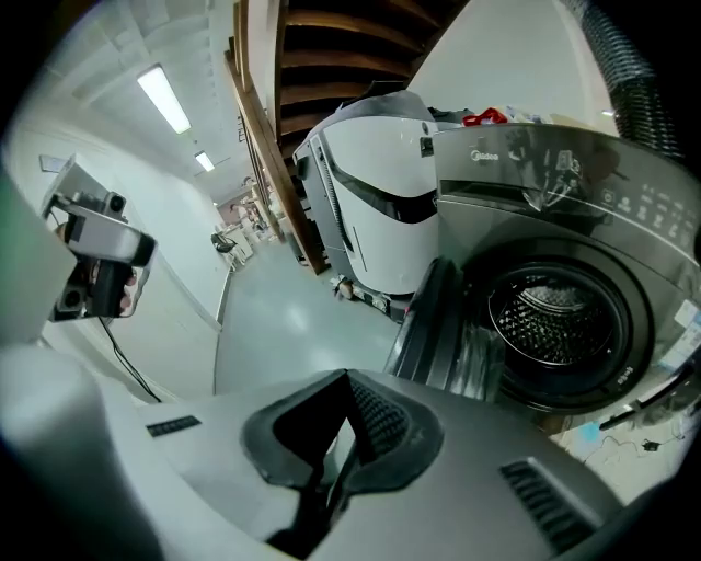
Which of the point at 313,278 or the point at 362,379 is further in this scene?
the point at 313,278

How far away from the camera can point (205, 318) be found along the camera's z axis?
1.27 metres

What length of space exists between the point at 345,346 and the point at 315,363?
0.20m

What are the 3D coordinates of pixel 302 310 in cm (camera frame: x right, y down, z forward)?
(-40.5, 20.5, 134.8)

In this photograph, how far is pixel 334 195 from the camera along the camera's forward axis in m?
0.68

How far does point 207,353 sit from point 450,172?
69.32 inches

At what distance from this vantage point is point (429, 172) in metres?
0.54

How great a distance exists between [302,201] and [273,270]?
112.5 centimetres

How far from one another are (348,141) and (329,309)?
1056 millimetres

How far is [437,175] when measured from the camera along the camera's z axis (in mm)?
272

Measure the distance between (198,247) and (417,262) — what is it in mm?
2798

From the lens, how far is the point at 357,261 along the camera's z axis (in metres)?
0.84

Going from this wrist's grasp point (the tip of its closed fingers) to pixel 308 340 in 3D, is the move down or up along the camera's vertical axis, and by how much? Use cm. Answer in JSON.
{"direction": "down", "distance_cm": 31.6}

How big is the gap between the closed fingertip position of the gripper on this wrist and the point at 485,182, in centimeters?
32.8

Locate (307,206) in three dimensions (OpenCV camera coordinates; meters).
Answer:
(-0.459, -0.833, 1.600)

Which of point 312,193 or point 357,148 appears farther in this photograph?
point 312,193

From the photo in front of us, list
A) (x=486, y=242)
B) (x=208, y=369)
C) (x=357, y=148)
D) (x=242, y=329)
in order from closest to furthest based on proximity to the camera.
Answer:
(x=486, y=242) → (x=357, y=148) → (x=208, y=369) → (x=242, y=329)

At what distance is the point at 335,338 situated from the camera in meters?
1.03

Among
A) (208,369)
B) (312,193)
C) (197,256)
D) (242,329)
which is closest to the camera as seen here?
(312,193)

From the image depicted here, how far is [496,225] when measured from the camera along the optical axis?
217 millimetres

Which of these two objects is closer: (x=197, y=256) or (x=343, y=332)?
(x=343, y=332)

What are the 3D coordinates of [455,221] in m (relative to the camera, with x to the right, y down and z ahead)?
(0.211, -0.130, 0.291)

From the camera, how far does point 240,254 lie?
121.35 inches

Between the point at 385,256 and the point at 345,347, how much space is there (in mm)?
584

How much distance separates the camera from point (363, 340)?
3.128ft

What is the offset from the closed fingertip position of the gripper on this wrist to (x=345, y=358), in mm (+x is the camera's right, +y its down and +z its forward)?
(-25, 360, 788)

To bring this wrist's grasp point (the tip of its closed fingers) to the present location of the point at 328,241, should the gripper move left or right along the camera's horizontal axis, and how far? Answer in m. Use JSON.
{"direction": "left", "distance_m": 0.133}
